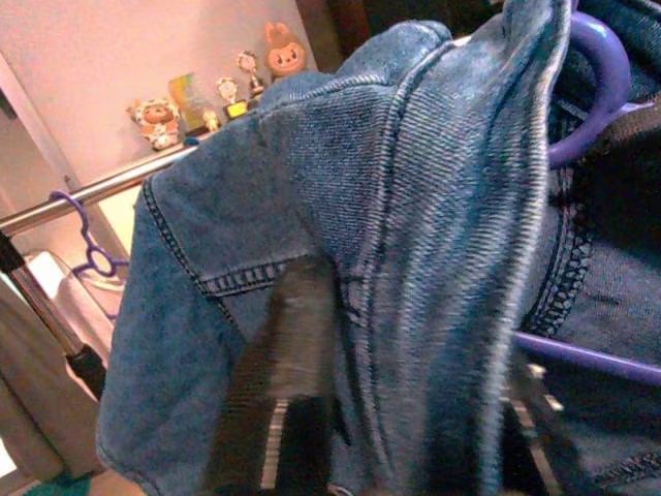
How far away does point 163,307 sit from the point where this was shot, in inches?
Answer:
6.4 inches
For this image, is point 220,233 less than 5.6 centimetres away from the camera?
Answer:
nope
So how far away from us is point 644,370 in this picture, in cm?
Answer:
12.3 centimetres
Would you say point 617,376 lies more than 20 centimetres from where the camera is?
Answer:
nope
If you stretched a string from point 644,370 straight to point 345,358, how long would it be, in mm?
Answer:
92 millimetres
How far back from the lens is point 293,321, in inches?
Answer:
2.8 inches
